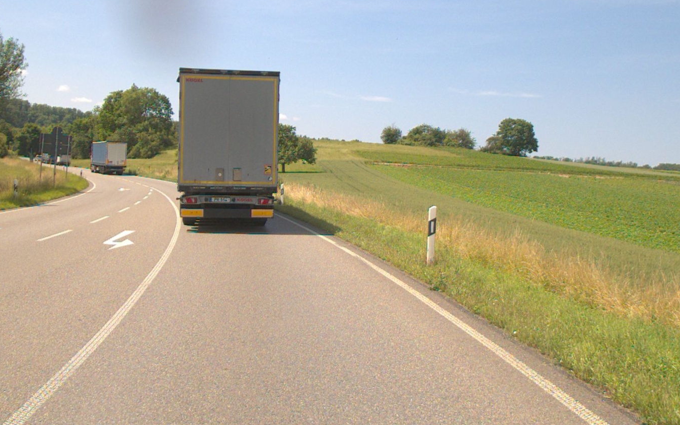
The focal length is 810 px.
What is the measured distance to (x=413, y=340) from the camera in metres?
7.73

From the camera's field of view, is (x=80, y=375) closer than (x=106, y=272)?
Yes

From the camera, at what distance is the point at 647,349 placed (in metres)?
6.70

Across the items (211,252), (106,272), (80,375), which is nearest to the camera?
(80,375)

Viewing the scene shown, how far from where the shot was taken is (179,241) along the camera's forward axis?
17909 mm

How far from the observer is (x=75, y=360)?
663 centimetres

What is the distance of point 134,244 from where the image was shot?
17.2 metres

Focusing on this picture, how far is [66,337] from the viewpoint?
7.63m

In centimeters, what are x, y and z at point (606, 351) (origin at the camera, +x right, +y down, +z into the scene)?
(219, 108, 681)

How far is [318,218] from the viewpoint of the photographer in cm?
2559

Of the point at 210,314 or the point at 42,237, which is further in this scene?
the point at 42,237

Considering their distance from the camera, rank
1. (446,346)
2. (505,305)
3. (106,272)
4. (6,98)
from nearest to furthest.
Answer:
(446,346) → (505,305) → (106,272) → (6,98)

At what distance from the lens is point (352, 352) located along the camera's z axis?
7.08m

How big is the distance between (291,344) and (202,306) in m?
2.32

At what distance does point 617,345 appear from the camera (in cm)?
694

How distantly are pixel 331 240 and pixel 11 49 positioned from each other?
36.0 metres

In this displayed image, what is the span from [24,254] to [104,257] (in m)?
1.58

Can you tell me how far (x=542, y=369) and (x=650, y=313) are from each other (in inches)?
122

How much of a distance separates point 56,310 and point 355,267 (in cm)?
568

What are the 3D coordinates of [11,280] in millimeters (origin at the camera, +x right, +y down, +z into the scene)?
(-4571, 904, 11222)

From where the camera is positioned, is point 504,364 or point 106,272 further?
point 106,272

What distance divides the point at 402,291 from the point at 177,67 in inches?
429

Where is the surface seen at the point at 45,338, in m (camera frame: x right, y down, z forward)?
(-2.73, 1.11, 7.49)
